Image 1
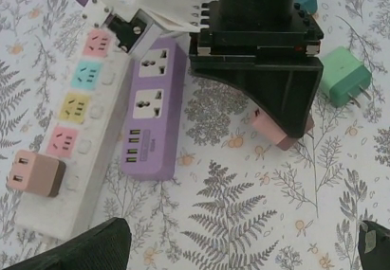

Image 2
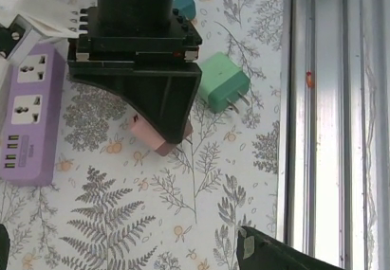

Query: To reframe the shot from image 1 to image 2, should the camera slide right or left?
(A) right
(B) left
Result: (A)
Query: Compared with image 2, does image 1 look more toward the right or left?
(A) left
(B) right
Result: (A)
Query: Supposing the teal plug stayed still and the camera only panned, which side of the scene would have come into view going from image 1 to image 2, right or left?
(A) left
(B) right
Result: (B)
